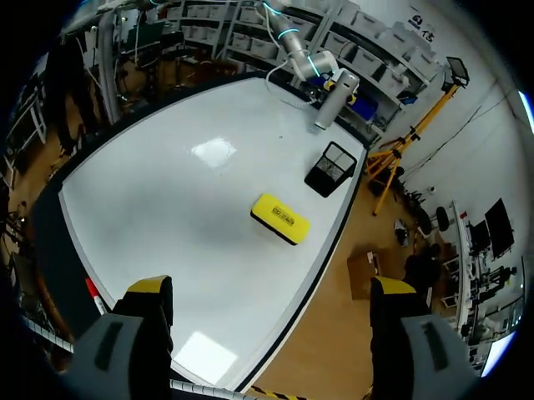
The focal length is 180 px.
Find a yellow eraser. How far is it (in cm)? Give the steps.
Pixel: (269, 212)
Endpoints: (257, 202), (304, 236)
Size in the image = √((304 − 257)² + (236 − 202)²) = 58 px
Actual size ≈ 10.7 cm
Distance from the camera = focal length × actual size / size in the image = 180 × 10.7 / 58 = 33.2 cm
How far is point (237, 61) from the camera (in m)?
1.736
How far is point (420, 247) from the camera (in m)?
1.701
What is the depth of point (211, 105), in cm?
45.9
